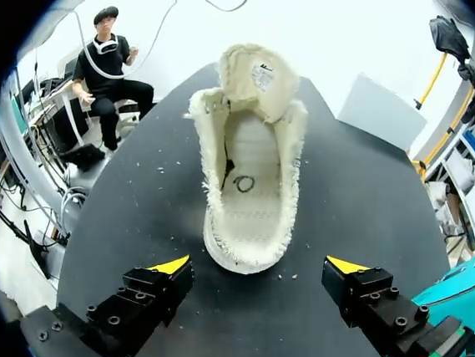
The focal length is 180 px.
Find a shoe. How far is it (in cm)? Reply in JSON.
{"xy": [248, 160], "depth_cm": 20.6}
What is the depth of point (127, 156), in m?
0.195
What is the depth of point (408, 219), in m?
0.233
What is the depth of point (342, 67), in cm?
32.9
